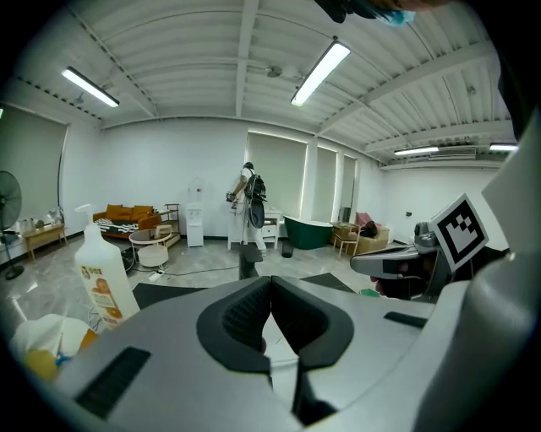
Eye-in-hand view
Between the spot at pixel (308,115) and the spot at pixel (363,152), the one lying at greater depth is the spot at pixel (363,152).
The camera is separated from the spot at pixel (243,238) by 2.57 metres.
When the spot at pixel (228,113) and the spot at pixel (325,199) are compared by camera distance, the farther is the spot at pixel (325,199).
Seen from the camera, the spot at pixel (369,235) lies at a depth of 2.58 metres.
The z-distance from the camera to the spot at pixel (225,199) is 2.92 metres.
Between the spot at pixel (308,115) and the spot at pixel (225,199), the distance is 2.88 metres.
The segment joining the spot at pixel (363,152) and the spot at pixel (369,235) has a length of 2.98 metres.
